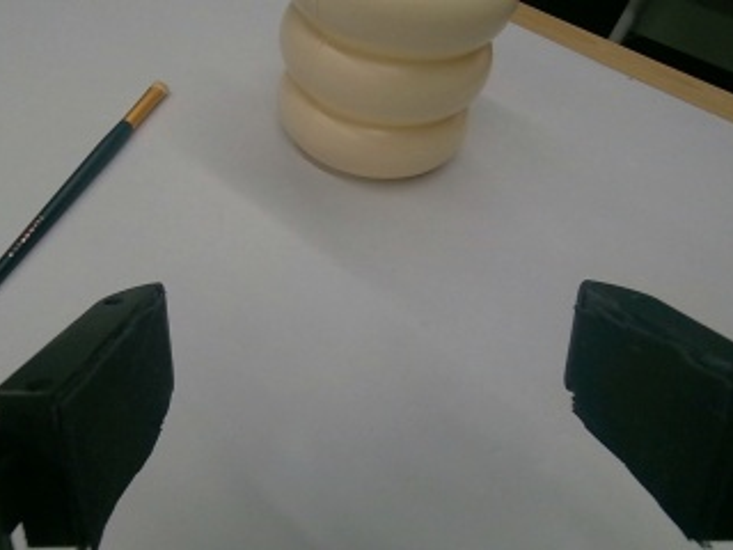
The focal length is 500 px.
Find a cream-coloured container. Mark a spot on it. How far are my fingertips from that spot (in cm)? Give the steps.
Where the fingertips would meet: at (366, 303), depth ≈ 11.2 cm
Cream-coloured container: at (385, 58), depth ≈ 20.1 cm
Ahead = object depth - fingertip depth = 20.1 - 11.2 = 8.9 cm
Right of the fingertips ≈ 1.5 cm
Down from the fingertips ≈ -9.4 cm
Distance = √(ahead² + right² + down²) = √(8.9² + 1.5² + (-9.4)²) = 13.0 cm
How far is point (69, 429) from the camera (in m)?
0.062
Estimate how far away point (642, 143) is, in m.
0.311
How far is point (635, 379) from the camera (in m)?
0.077
